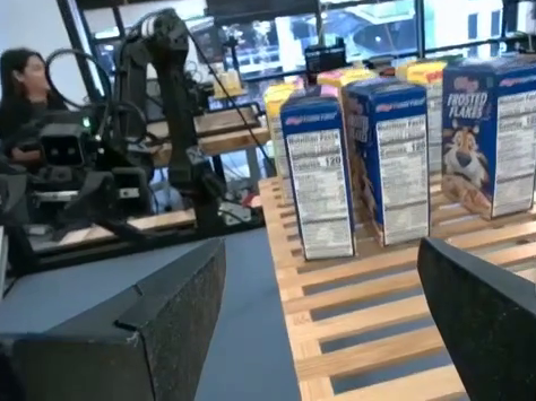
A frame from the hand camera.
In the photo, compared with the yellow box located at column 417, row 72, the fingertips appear lower.
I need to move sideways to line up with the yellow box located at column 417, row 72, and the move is 0.12m right.
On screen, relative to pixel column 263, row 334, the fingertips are higher.
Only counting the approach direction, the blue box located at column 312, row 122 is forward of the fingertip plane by 0.15m.
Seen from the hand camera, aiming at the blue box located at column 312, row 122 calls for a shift up.
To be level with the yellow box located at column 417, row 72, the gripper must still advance 0.31m.
